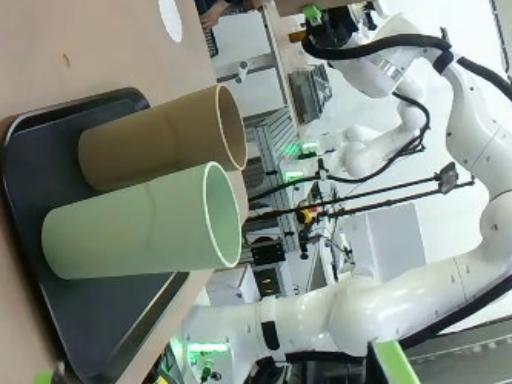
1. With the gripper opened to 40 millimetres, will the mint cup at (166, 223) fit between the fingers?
no
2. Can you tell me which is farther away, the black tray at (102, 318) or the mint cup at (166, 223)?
black tray
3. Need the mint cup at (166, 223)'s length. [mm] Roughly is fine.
166
